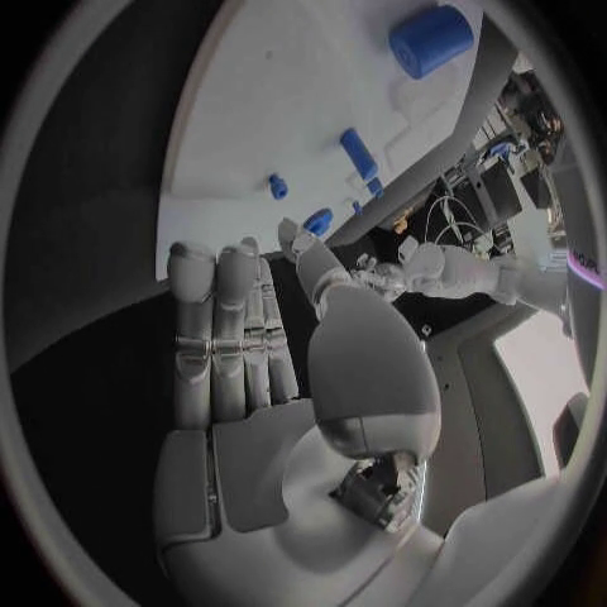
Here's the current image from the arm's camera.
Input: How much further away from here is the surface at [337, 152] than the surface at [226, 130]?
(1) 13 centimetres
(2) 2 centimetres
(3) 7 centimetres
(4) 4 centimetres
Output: (3) 7 centimetres
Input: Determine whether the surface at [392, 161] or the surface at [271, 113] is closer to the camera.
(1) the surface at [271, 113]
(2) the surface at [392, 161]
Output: (1) the surface at [271, 113]
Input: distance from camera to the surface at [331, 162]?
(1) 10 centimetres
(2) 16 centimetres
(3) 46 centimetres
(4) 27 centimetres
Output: (2) 16 centimetres
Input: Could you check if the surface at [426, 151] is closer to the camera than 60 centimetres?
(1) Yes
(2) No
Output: (1) Yes
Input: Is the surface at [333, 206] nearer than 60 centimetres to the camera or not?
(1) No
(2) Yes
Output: (2) Yes
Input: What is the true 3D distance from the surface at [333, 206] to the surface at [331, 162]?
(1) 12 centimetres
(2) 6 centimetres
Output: (1) 12 centimetres
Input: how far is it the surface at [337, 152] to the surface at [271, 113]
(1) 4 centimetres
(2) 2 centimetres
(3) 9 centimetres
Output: (3) 9 centimetres
